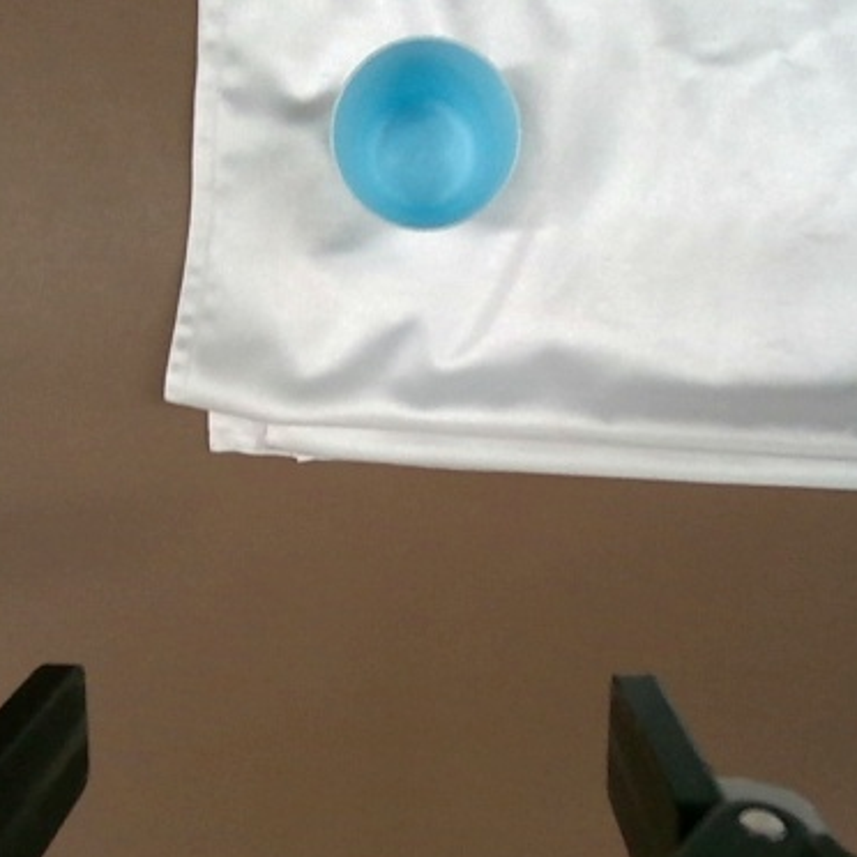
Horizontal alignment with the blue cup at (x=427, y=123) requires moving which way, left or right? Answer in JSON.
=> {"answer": "right"}
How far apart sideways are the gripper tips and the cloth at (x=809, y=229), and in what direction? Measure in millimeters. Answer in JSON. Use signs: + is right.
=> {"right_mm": 210}
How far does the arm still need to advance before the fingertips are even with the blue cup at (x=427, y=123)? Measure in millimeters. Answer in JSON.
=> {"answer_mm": 285}
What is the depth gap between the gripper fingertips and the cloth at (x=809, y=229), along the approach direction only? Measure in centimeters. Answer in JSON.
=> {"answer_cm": 29}
